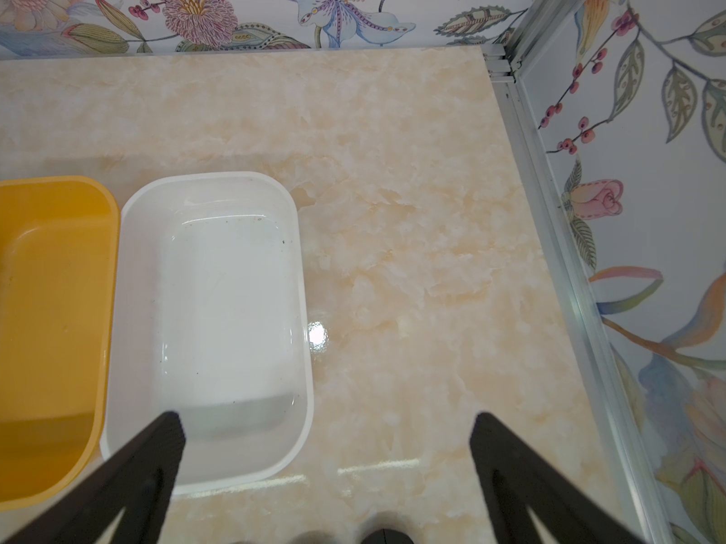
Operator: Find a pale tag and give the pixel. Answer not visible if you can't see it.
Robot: not visible
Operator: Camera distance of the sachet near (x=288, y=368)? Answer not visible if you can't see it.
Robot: not visible
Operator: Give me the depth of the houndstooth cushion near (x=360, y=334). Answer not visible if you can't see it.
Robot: not visible
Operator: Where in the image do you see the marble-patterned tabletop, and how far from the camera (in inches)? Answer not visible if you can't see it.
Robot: (x=397, y=235), 14.4 in
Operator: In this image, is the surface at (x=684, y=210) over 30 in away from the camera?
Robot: Nope.
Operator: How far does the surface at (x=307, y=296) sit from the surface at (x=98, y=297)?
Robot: 8.4 in.
